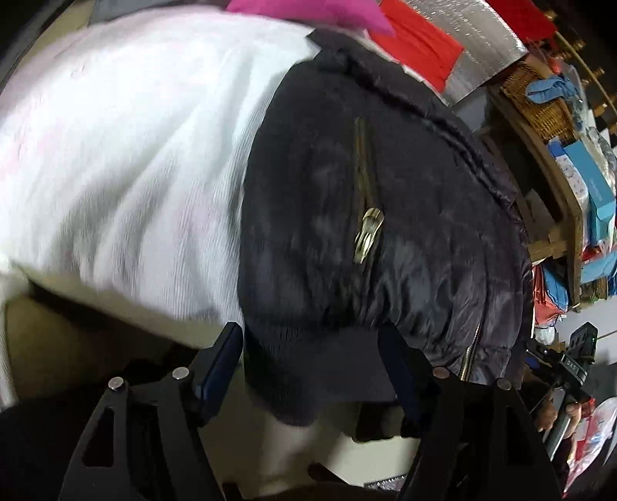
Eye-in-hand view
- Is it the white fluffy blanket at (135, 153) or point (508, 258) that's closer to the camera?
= white fluffy blanket at (135, 153)
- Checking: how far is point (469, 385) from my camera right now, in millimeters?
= 63
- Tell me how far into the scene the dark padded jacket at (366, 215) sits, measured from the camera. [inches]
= 6.2
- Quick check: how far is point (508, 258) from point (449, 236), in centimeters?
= 15.8
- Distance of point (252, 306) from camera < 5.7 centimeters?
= No
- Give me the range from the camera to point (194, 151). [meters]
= 0.143
